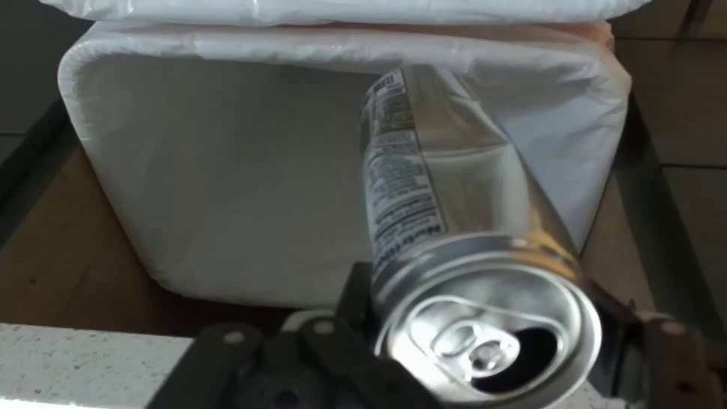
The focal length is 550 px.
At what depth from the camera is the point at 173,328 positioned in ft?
1.690

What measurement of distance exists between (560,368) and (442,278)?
41mm

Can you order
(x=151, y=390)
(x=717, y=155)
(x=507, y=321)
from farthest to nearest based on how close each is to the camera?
(x=717, y=155) > (x=151, y=390) > (x=507, y=321)

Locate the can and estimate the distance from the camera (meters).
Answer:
(451, 176), 0.161 meters

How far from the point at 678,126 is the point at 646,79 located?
54mm

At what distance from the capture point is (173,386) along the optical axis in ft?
0.322

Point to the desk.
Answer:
[9, 355]

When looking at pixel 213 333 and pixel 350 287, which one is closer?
pixel 213 333

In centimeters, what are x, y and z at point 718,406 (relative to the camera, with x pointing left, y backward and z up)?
(-5.7, -8.7, -3.2)

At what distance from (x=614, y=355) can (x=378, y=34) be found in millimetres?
250

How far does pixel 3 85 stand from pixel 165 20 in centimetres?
18.9

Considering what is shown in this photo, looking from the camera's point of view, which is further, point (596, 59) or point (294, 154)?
point (294, 154)

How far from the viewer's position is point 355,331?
12.4 centimetres

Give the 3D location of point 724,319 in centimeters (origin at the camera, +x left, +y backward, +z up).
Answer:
(-17.3, -26.3, -5.5)

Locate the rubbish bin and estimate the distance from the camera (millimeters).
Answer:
(218,176), 486 millimeters

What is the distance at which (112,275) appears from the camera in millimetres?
454

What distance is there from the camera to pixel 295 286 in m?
0.497

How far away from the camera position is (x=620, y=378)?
0.101 meters

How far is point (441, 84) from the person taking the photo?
0.218 metres

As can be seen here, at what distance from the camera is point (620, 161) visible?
36.7 centimetres
